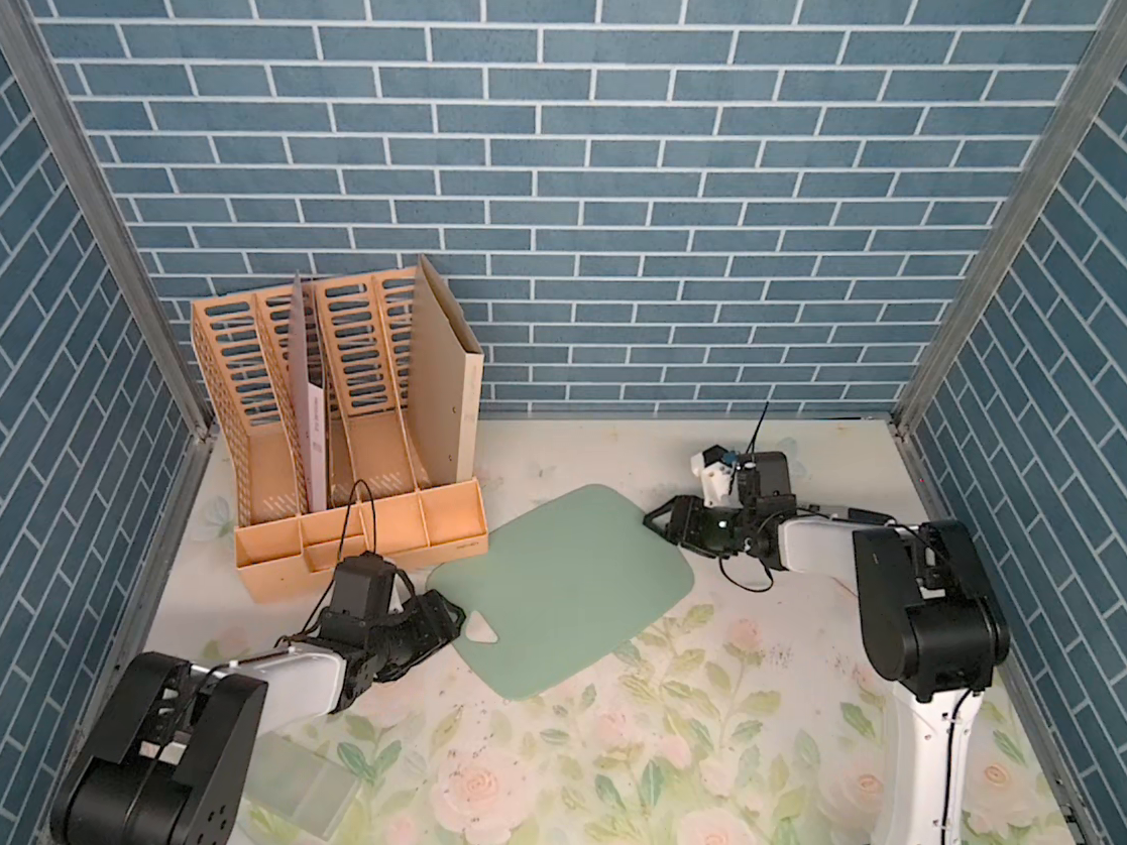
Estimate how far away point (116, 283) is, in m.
1.033
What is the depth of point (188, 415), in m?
1.237
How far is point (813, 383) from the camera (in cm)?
122.4
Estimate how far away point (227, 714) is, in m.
0.478
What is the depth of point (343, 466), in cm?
106.0
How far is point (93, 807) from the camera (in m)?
0.453
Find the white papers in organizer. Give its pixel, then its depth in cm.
(309, 410), 87.2 cm
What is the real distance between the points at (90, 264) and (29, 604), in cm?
44.4
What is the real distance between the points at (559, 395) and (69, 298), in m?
0.707
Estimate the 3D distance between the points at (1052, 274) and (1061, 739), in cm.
58.7
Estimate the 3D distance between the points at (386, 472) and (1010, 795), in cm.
91.3
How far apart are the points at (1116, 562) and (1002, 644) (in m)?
0.374
